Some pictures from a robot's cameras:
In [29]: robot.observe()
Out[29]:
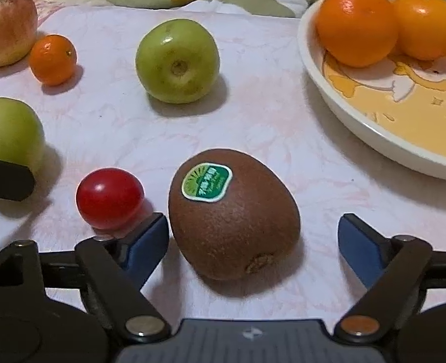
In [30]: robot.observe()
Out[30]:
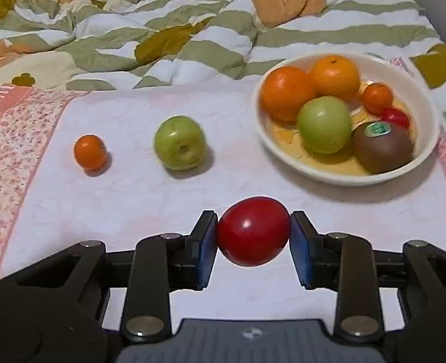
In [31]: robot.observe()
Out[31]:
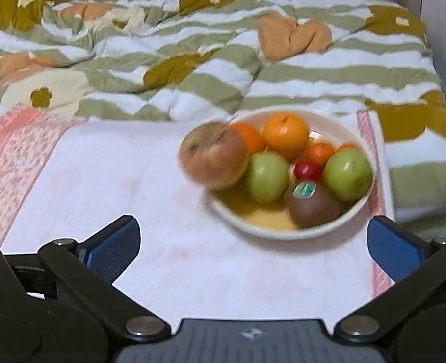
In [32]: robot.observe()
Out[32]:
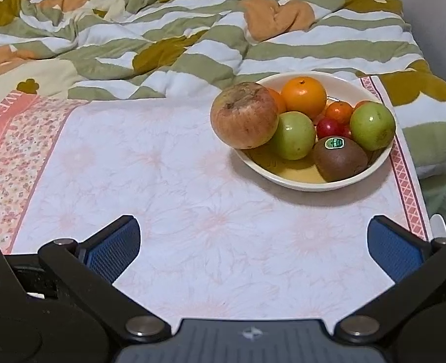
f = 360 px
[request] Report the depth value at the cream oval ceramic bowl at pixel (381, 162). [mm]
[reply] 373 millimeters
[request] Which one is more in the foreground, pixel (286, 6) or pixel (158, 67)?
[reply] pixel (158, 67)
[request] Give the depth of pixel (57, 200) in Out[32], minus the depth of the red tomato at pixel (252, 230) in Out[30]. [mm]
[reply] 294 millimeters
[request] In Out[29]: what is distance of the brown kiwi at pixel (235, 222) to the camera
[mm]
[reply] 136 millimeters
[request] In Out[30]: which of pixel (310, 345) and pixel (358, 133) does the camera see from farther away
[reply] pixel (358, 133)
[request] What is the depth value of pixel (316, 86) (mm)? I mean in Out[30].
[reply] 376 millimeters
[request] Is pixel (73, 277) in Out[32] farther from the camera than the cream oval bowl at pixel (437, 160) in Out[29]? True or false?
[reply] false
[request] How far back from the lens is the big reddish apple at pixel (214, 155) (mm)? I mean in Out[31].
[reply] 351 millimeters
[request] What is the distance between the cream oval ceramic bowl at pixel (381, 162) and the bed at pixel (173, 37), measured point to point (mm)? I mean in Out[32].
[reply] 778 millimeters
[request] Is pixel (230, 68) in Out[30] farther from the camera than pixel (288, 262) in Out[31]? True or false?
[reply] true
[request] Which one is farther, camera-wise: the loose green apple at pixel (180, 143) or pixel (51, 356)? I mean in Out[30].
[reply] the loose green apple at pixel (180, 143)
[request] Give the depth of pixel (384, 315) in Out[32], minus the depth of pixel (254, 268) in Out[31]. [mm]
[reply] -311 millimeters
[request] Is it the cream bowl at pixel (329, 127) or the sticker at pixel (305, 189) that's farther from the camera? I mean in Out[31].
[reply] the cream bowl
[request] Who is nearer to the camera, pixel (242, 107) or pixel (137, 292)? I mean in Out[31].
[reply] pixel (137, 292)
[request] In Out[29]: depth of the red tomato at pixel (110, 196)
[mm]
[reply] 162 millimeters
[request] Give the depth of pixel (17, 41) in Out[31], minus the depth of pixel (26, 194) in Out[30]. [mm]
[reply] 692 millimeters
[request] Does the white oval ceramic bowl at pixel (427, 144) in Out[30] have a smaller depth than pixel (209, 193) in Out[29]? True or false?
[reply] false
